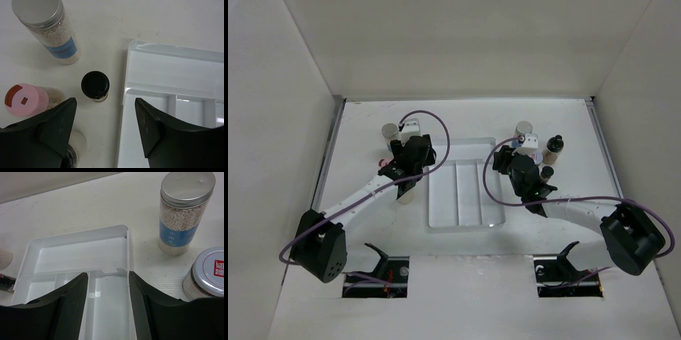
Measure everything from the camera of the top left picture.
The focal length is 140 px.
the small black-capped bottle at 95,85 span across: 4.0 cm
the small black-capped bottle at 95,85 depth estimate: 19.2 cm
